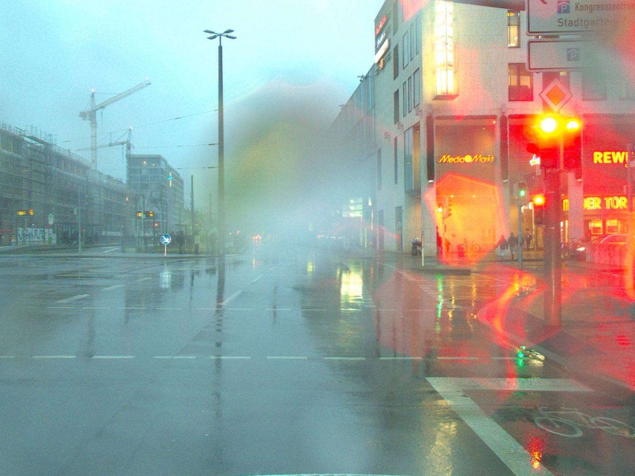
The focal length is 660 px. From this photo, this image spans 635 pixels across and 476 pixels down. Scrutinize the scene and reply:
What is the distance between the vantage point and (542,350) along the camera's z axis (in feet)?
28.7

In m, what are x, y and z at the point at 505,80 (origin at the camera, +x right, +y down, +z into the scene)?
(3.11, -2.49, 10.91)

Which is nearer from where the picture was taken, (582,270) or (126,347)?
(126,347)

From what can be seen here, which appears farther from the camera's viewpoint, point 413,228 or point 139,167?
point 413,228

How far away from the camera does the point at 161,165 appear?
38.8 metres

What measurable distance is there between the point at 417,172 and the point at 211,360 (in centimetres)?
4251

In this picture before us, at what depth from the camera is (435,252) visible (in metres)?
45.4

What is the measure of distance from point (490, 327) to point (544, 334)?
1.07 meters

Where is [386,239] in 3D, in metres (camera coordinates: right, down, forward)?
(5.95, 0.12, 56.82)

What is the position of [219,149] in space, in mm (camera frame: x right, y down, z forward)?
(-6802, -5839, 45389)

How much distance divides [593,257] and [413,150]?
74.6 feet

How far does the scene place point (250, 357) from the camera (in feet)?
26.2

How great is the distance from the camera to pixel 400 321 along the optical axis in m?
53.1

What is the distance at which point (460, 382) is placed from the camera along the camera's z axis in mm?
6938

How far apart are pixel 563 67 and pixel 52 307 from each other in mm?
10048

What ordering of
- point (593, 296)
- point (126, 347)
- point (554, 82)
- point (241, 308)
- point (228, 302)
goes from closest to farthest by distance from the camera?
point (126, 347) < point (554, 82) < point (241, 308) < point (228, 302) < point (593, 296)

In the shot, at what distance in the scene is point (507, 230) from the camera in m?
45.5

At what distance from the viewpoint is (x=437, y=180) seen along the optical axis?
48.9 metres

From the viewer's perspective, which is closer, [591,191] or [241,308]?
[241,308]

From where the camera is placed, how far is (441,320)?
1921 inches

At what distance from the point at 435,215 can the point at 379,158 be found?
1765 centimetres

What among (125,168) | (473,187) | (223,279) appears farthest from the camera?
(473,187)

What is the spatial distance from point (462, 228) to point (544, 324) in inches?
1644
